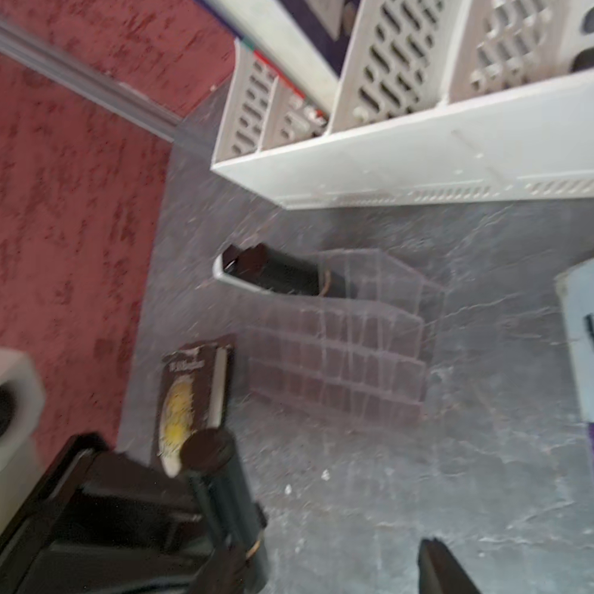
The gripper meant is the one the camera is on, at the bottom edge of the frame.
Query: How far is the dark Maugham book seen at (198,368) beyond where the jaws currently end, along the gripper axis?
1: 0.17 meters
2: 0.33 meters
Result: 2
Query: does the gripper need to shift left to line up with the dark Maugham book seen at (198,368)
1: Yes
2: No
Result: 1
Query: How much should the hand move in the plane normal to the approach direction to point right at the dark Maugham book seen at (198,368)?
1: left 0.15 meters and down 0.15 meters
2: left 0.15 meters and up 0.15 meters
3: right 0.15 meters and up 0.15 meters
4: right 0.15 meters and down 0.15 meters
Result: 1
